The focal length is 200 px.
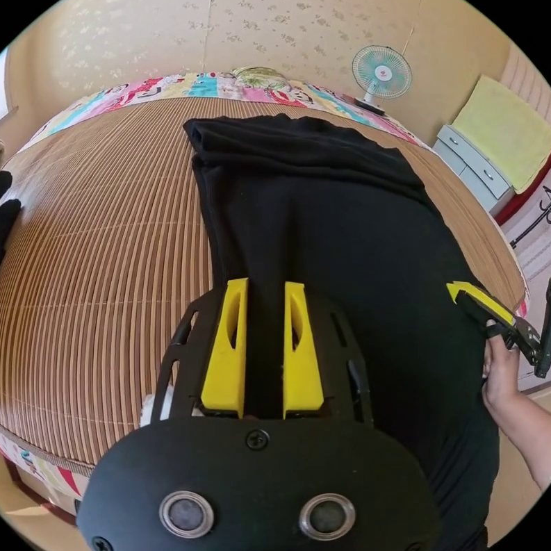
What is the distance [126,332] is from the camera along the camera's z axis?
0.123 m

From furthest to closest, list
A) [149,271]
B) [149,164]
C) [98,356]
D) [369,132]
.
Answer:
[369,132]
[149,164]
[149,271]
[98,356]

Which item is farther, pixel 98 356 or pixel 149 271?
pixel 149 271

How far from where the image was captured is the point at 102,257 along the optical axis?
0.147 m

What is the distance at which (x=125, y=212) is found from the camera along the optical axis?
0.178 meters

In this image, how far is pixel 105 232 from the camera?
16.0 centimetres

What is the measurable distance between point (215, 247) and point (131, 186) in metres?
0.162

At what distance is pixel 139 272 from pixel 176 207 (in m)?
0.089

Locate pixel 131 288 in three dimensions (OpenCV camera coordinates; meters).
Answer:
(-0.124, 0.010, 0.141)

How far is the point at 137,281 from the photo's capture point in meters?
0.146

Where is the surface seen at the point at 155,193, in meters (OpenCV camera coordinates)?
(-0.144, -0.102, 0.201)

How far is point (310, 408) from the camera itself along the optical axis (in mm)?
59

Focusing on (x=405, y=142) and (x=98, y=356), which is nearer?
(x=98, y=356)

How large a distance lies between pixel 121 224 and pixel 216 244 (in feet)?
0.376

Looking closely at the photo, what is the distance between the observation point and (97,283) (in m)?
0.134

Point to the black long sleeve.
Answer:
(318, 211)

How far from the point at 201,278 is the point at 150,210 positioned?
110 millimetres

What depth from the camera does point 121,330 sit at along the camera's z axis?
123mm
